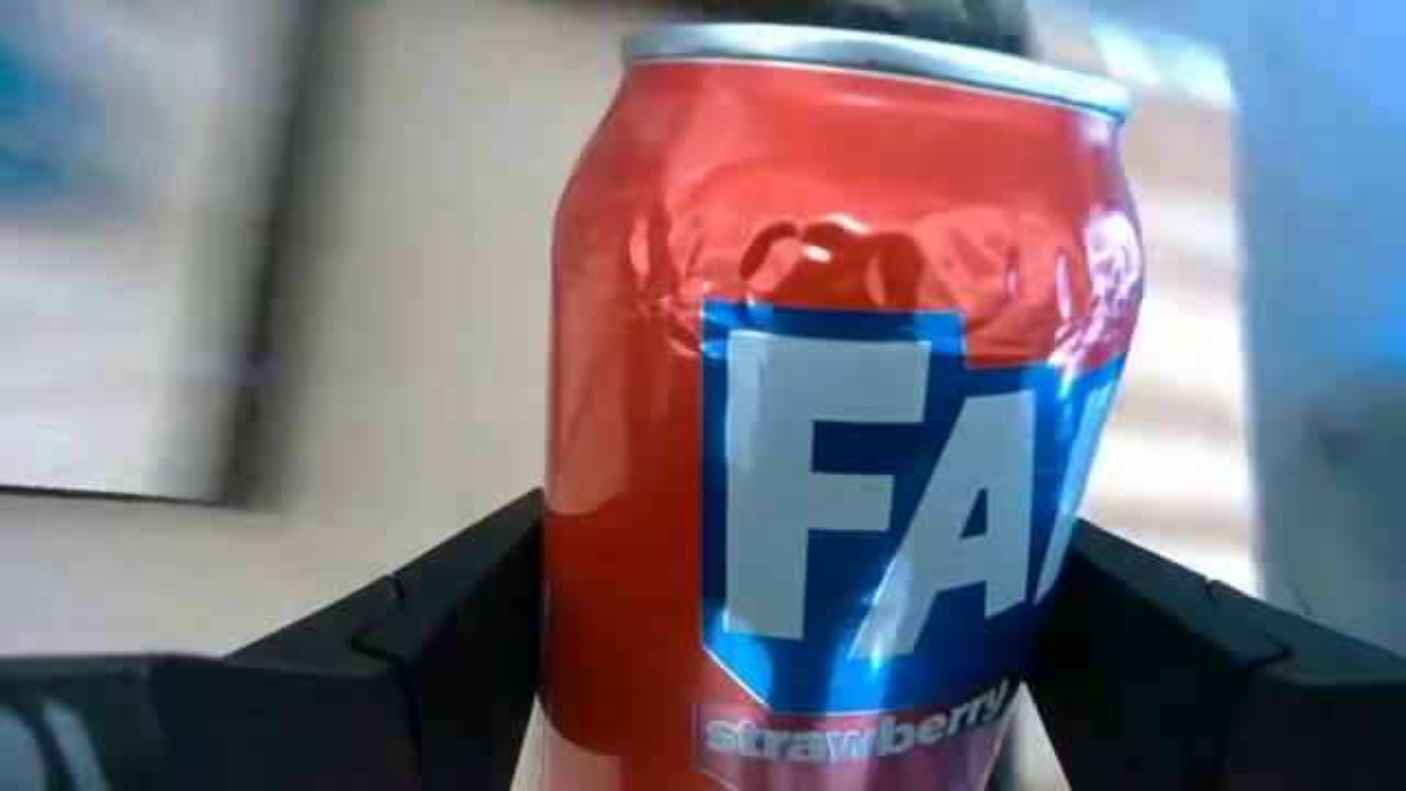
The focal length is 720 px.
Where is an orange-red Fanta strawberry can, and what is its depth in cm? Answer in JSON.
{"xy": [846, 251], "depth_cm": 6.3}
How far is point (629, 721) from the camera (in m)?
0.076
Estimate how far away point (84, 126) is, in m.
0.182
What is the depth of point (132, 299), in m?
0.178
